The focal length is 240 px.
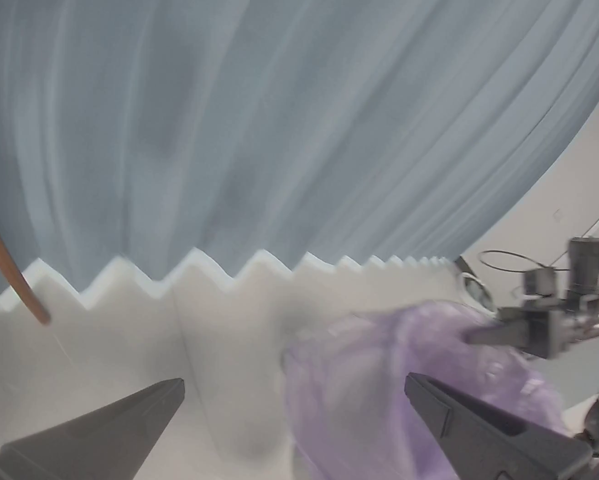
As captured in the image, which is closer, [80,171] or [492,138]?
[80,171]

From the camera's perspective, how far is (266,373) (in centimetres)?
51.1

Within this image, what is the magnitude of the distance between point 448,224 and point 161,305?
4.434ft

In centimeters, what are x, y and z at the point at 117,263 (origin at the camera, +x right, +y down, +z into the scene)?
(-43.7, 4.9, 47.5)

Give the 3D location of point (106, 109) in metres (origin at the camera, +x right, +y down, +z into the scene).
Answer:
(-0.264, -0.189, 0.248)

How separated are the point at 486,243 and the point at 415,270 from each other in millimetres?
1016

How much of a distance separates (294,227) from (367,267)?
54.0 cm

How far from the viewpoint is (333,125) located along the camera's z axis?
1.237ft

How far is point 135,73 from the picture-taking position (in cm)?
25.5

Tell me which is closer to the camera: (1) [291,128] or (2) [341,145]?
(1) [291,128]

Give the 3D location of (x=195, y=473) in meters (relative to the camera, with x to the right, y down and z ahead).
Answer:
(-0.190, 0.423, 0.284)

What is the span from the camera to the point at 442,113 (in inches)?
21.46

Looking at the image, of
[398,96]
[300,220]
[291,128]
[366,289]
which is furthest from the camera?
[366,289]

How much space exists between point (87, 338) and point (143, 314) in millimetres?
135

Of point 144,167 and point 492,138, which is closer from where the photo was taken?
point 144,167

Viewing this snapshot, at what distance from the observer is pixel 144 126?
0.980ft

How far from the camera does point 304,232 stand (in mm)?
692

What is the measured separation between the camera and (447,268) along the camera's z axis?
5.886 ft

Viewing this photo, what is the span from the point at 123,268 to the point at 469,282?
221.8 centimetres

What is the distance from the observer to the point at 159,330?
45.0 cm

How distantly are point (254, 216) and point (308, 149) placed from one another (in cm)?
18.8

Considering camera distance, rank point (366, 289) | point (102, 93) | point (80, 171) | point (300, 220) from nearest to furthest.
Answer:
1. point (102, 93)
2. point (80, 171)
3. point (300, 220)
4. point (366, 289)

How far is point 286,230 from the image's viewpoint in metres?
0.712
